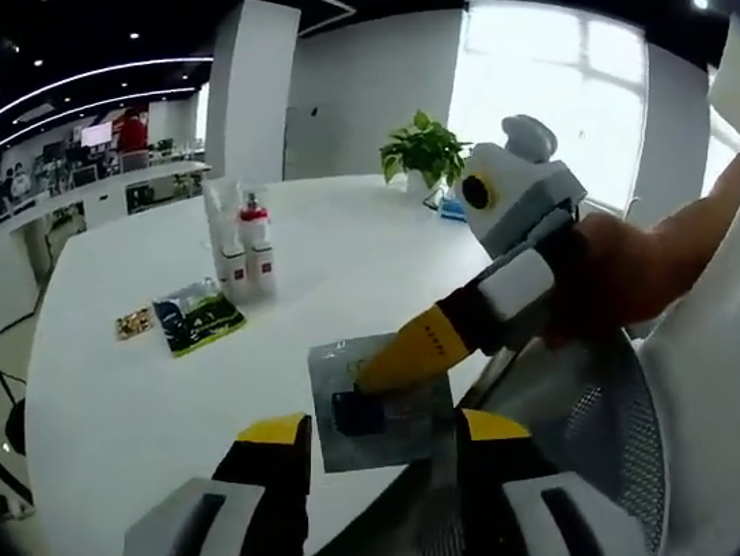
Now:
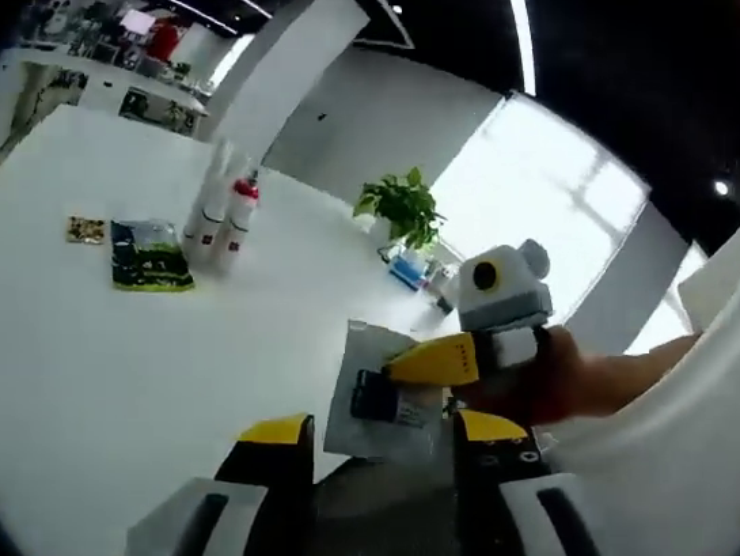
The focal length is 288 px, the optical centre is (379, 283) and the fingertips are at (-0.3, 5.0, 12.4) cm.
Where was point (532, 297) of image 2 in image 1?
[539, 192]
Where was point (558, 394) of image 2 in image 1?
[626, 291]
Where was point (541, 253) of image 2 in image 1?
[531, 131]
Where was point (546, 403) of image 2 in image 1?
[617, 305]
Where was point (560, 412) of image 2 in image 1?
[641, 307]
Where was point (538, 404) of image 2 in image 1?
[609, 311]
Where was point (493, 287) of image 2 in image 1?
[490, 201]
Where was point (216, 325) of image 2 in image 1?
[276, 344]
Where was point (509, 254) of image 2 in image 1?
[490, 153]
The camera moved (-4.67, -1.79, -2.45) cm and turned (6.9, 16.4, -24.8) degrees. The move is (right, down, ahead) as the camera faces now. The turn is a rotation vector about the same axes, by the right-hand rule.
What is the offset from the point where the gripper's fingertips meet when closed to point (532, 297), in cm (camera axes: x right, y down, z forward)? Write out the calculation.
In image 1: (539, 192)
Lens distortion: too large to triangulate
Estimated depth ≈ 19.6 cm
Right of the camera ≈ 11.6 cm
Down from the camera ≈ 1.0 cm
Offset = (right, down, depth) − fingertips = (11.6, 1.0, 19.6) − (-0.3, 5.0, 12.4) = (11.9, -4.0, 7.2) cm
If I closed now, would that point be between the fingertips? no
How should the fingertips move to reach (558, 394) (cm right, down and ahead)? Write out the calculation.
In image 1: (626, 291)
Lens distortion: too large to triangulate
Estimated depth ≈ 18.2 cm
Right of the camera ≈ 14.1 cm
Down from the camera ≈ 8.7 cm
Offset = (right, down, depth) − fingertips = (14.1, 8.7, 18.2) − (-0.3, 5.0, 12.4) = (14.4, 3.7, 5.8) cm
If I closed now, would that point be between the fingertips? no
